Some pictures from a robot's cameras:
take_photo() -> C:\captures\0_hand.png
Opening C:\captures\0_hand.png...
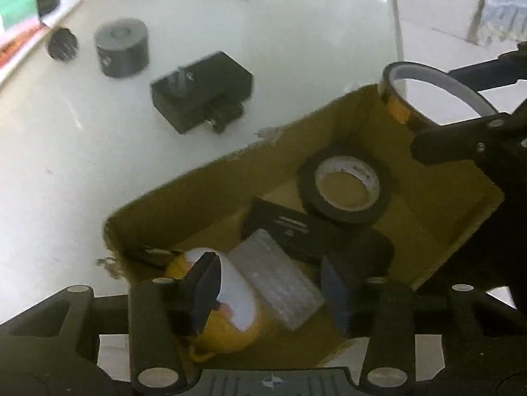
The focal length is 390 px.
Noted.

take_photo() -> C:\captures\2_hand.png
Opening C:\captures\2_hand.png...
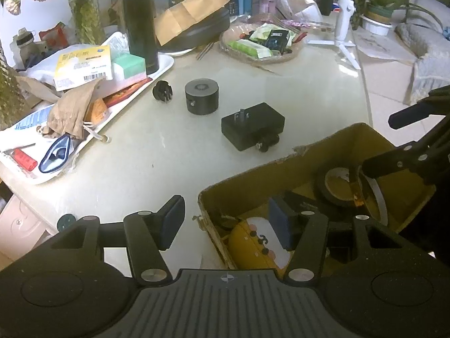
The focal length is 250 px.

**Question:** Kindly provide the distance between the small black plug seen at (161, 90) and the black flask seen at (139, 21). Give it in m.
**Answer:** 0.169

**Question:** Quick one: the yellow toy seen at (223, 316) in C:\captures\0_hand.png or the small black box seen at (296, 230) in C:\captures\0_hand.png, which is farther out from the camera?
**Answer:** small black box

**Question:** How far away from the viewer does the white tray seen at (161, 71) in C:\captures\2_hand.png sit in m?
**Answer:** 0.506

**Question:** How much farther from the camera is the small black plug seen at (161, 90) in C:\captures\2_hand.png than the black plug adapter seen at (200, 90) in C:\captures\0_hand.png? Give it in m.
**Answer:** 0.097

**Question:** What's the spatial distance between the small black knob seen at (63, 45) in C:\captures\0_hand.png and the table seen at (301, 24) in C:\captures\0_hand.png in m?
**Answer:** 0.294

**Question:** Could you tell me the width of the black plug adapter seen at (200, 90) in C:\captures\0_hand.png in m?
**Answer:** 0.092

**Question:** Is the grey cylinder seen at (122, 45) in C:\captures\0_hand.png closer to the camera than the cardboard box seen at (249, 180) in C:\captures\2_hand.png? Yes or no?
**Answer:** no

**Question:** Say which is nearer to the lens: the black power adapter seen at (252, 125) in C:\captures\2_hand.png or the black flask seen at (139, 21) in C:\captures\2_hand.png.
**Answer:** black power adapter

